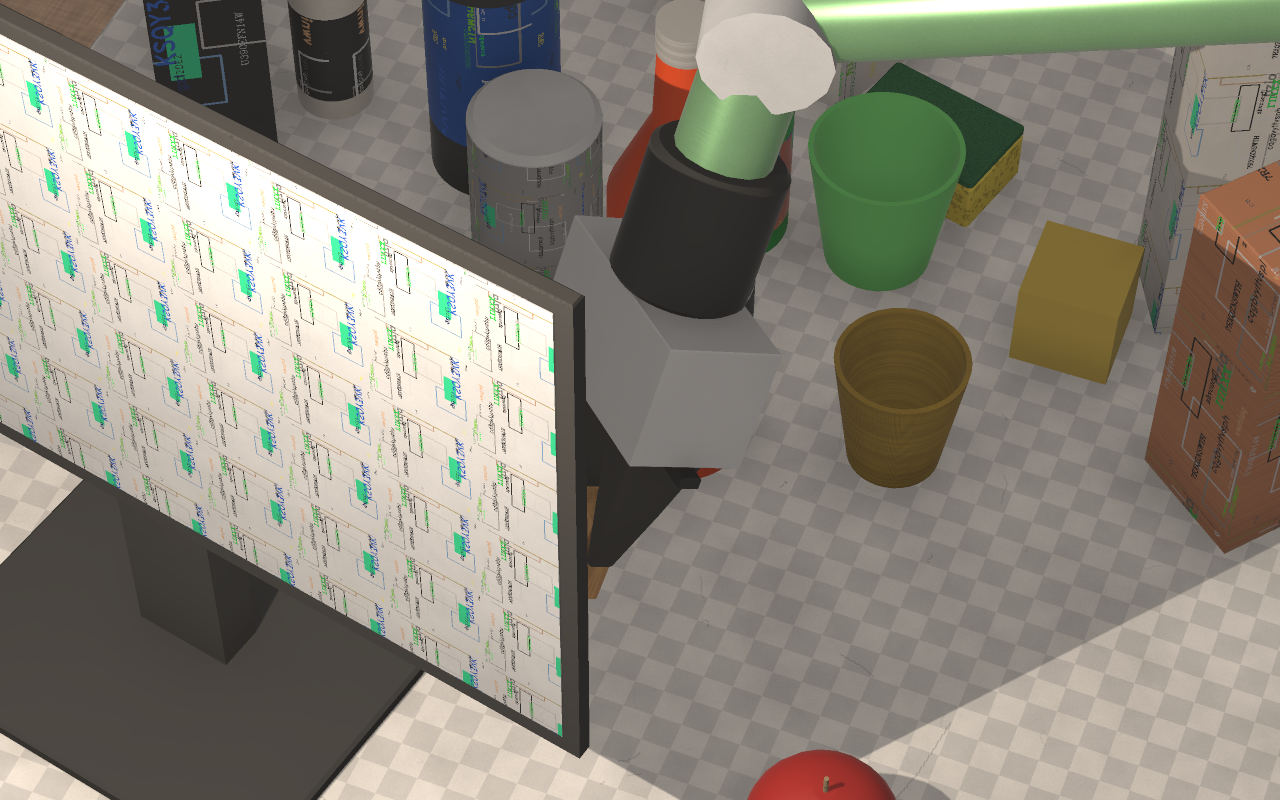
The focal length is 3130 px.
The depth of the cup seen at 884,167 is 5.8 feet.
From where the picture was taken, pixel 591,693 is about 5.2 feet away.
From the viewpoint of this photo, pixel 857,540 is 5.4 feet away.
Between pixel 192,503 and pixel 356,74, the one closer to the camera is pixel 192,503.
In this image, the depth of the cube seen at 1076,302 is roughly 5.5 feet.
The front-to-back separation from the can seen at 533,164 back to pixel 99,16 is 5.0 feet.
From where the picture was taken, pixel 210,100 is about 5.7 feet away.
